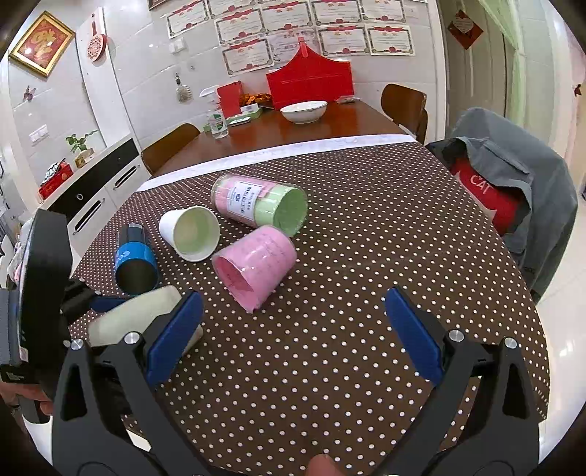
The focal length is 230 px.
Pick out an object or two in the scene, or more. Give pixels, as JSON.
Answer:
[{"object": "grey jacket", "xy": [513, 176]}]

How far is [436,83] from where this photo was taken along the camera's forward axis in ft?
3.278

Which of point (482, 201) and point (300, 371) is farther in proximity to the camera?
point (482, 201)

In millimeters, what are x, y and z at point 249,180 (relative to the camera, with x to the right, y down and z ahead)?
(-62, -61, 298)

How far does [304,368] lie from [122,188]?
5.203ft

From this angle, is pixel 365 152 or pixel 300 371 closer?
pixel 300 371

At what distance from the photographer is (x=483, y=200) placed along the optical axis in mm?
431

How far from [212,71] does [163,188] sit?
96.4 cm

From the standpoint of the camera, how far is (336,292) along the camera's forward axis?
222 mm

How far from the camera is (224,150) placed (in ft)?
2.174

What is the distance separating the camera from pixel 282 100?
1014 millimetres

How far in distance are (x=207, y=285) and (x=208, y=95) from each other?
0.780m

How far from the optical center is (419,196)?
309mm

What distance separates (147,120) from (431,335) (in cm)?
176.8

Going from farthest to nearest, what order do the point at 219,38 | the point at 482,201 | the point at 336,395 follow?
1. the point at 219,38
2. the point at 482,201
3. the point at 336,395

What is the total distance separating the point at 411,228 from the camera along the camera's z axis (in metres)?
0.265

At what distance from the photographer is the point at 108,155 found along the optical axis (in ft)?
3.406

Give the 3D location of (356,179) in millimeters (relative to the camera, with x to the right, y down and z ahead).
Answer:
(106, -80, 376)
